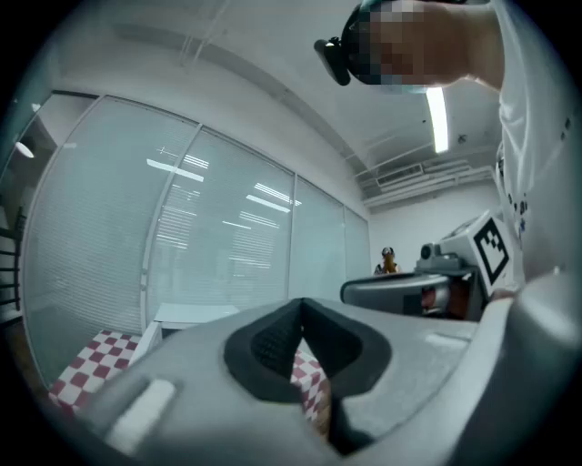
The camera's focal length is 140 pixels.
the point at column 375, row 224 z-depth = 3.20 m
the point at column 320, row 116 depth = 1.88 m
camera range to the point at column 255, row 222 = 1.19 m
